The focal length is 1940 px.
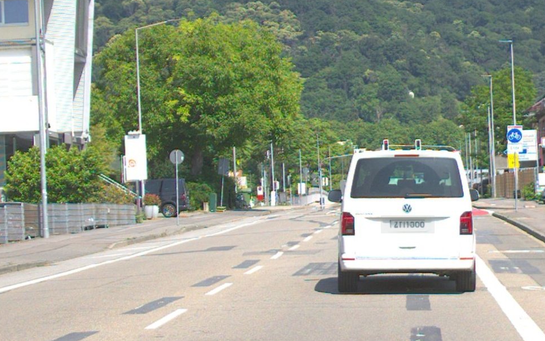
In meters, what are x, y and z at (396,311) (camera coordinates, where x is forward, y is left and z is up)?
(23.07, -1.48, -1.67)

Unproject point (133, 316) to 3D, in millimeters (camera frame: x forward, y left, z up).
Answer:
(23283, 1658, -1733)

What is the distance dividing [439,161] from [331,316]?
4125 mm

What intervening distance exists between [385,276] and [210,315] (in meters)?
4.07

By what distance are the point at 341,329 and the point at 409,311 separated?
9.80 ft

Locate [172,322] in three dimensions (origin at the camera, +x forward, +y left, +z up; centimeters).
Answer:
(2190, 112, -169)

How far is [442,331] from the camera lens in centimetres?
1967

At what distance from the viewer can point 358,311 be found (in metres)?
23.0

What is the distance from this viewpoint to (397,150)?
25.8 metres

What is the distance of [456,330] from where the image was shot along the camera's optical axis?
65.1 ft

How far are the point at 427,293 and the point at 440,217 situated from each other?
51.3 inches

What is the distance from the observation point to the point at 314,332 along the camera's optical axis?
19.9 meters

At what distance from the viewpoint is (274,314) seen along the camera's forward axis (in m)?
22.8

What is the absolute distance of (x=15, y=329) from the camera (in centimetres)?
2212

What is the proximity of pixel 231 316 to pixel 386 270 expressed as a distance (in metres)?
3.35

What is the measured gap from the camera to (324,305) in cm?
2445

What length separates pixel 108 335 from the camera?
66.9 ft
